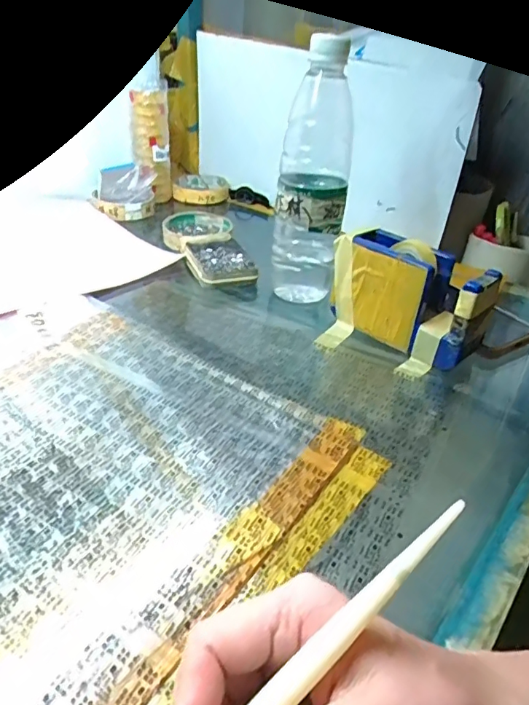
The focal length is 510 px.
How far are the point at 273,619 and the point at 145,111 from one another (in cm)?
69.4

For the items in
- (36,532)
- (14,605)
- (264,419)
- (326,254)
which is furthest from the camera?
(326,254)

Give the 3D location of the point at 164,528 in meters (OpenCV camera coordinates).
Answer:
(-0.053, 0.094, 0.272)

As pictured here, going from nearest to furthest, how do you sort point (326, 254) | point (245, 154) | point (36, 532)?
point (36, 532) → point (326, 254) → point (245, 154)

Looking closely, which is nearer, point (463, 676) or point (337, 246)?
point (463, 676)

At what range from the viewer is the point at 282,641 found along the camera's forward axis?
0.173 meters

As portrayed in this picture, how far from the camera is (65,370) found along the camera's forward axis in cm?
38.3

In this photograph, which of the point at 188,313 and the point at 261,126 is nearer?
the point at 188,313

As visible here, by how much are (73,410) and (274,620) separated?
22.1 cm

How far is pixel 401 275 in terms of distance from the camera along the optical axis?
0.424 m

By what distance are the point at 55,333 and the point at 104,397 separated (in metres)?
0.101

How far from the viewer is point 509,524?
0.301 meters

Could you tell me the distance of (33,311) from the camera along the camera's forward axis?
1.489 feet

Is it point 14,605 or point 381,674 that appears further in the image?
point 14,605

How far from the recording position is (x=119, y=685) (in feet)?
0.690

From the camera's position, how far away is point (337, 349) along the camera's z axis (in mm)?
448

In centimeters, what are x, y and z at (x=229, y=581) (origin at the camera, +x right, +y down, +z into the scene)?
(-1.7, 11.3, 25.2)

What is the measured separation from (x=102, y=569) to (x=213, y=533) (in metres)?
0.057

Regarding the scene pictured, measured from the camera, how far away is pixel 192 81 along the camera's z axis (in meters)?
0.775

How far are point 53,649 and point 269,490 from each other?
13.1 cm

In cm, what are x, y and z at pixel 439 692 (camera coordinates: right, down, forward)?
(5.6, 10.9, 16.3)

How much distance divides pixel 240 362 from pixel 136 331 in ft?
0.320

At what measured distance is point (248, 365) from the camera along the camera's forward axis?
407 mm
